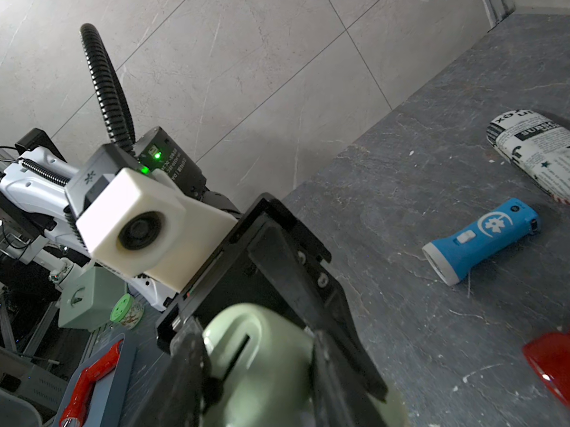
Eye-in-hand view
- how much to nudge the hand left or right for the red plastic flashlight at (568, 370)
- The left-right offset of the red plastic flashlight at (568, 370) with respect to the end effector is 23.1 cm to the right.
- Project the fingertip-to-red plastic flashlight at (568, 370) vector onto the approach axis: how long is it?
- Projected onto the approach axis, the distance from the fingertips to the red plastic flashlight at (568, 370) comes to 9.1 cm.
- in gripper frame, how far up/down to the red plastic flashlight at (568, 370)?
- In the end effector's frame, the vertical correction needed to align with the red plastic flashlight at (568, 370) is 14.8 cm down.
